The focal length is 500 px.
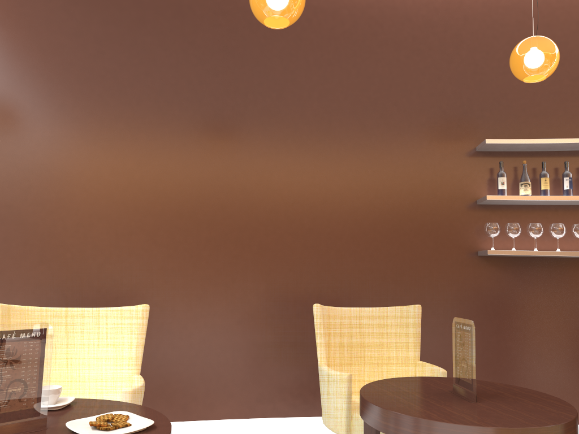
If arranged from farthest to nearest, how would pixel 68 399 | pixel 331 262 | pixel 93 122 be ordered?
1. pixel 331 262
2. pixel 93 122
3. pixel 68 399

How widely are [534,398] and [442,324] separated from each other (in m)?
1.84

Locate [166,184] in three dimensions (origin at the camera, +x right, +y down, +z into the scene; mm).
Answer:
(-930, -246, 3792)

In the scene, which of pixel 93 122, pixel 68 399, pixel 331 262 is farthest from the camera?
pixel 331 262

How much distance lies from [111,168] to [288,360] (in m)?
1.97

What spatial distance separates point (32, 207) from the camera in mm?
3492

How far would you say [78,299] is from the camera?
353 centimetres

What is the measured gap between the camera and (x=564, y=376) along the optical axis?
389 centimetres

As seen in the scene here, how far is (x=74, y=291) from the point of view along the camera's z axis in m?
3.53

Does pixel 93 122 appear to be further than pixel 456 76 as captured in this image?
No

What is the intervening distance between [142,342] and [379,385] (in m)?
1.19

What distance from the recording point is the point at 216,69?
3.98 m

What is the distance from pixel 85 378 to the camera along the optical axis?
2.57 metres

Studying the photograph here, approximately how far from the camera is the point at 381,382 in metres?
2.42

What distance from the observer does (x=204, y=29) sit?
13.1 ft

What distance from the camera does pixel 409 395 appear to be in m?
2.18

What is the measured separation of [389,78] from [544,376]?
270 cm

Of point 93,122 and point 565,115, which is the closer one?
point 93,122

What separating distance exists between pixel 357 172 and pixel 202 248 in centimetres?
140

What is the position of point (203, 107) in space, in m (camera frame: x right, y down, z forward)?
(-0.67, -0.86, 3.93)

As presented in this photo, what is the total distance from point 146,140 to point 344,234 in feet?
5.58

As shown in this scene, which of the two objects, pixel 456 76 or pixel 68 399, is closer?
pixel 68 399

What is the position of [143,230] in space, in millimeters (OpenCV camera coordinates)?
(-1081, 102, 3709)
